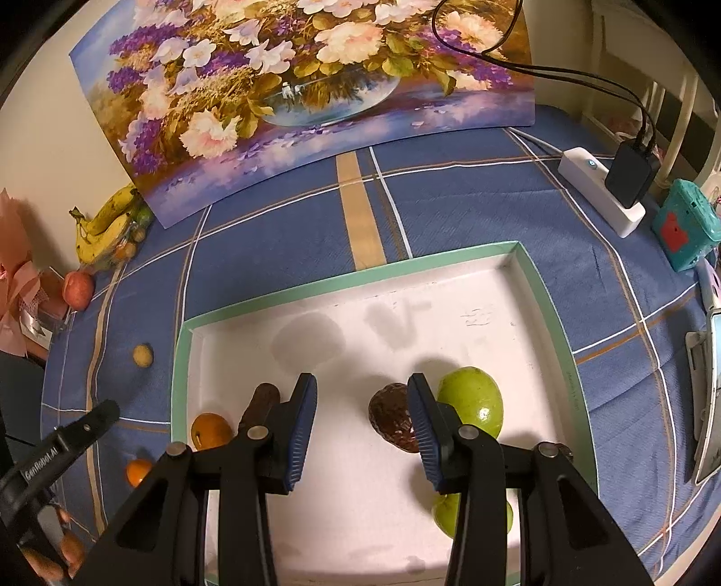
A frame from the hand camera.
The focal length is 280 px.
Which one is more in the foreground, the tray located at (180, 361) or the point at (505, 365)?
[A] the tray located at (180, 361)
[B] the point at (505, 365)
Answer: B
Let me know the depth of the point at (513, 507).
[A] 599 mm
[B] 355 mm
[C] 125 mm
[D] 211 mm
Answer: C
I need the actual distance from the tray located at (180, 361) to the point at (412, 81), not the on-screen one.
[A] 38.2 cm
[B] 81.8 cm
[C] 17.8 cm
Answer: A
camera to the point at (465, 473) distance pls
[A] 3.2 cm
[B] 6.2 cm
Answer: B
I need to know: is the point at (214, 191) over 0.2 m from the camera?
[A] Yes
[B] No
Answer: A
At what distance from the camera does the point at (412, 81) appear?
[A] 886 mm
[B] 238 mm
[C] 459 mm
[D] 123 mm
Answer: B
